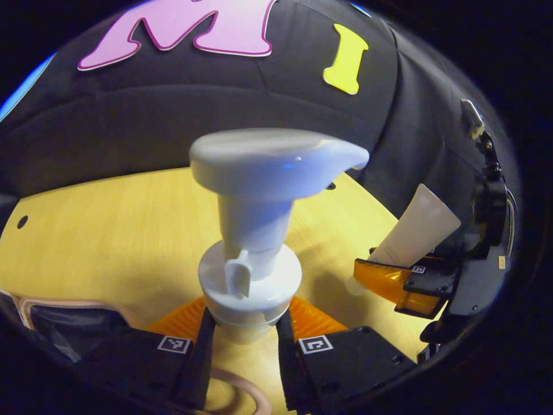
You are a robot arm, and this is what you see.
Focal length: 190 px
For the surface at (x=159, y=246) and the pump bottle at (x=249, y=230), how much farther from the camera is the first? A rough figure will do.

19 centimeters more distance.

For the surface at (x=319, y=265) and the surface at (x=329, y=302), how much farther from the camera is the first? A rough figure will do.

6 centimeters more distance.

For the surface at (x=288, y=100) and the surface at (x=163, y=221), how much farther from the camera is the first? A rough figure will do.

7 centimeters more distance.

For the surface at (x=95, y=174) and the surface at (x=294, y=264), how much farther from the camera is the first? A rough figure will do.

20 centimeters more distance.

